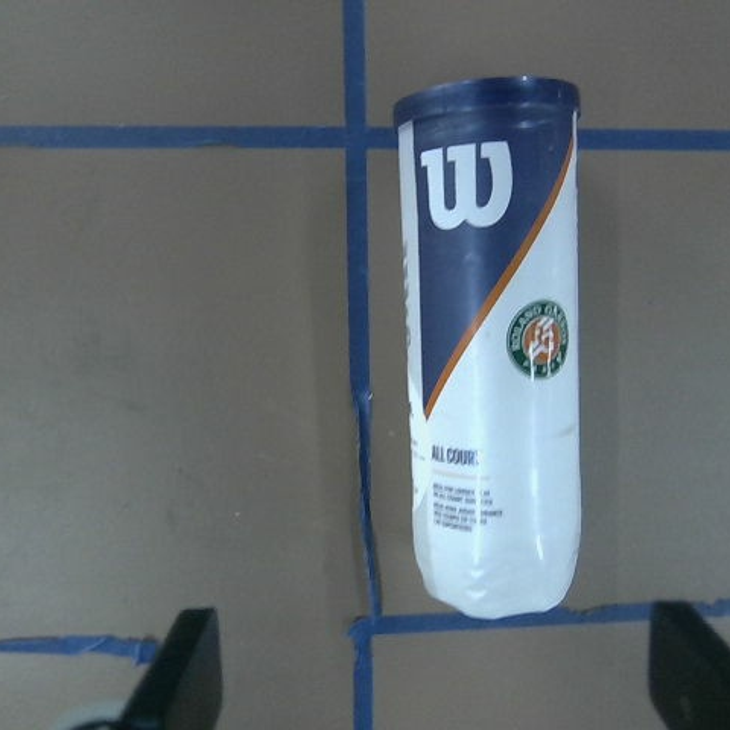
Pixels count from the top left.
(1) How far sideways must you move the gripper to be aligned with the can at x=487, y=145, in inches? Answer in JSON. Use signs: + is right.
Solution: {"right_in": 1.1}
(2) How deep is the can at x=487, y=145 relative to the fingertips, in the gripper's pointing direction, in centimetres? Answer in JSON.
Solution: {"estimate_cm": 12.0}
